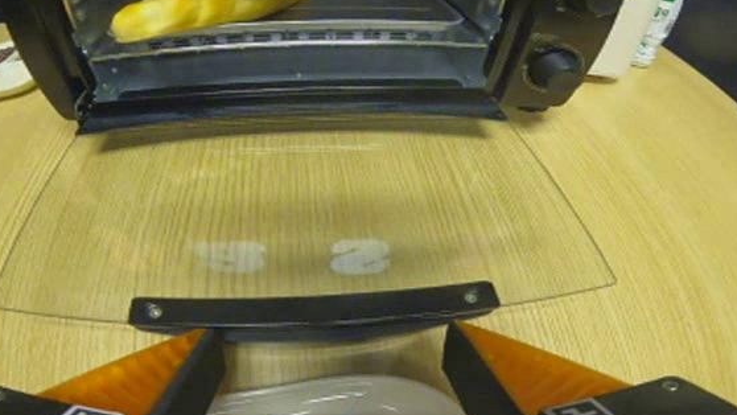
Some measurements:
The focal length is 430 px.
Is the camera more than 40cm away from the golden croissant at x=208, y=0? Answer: no
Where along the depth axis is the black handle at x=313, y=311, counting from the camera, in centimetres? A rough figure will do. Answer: roughly 18cm
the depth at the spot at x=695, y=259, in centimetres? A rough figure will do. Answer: roughly 25cm
